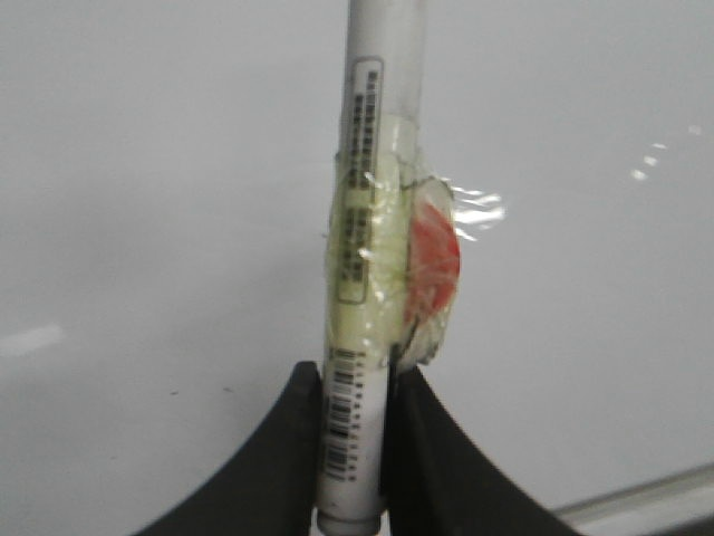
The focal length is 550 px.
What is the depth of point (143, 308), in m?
0.200
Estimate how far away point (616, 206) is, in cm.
22.2
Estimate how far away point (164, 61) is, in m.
0.198
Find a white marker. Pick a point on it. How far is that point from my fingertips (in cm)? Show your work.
Where the fingertips would meet: pixel (355, 402), depth ~ 11.6 cm
White marker: pixel (368, 248), depth ~ 9.8 cm
Forward = object depth - fingertip depth = 9.8 - 11.6 = -1.8 cm
Right of the fingertips ~ 0.2 cm
Down from the fingertips ~ -3.3 cm
Straight-line distance = sqrt(forward**2 + right**2 + down**2) = sqrt((-1.8)**2 + 0.2**2 + (-3.3)**2) = 3.8 cm
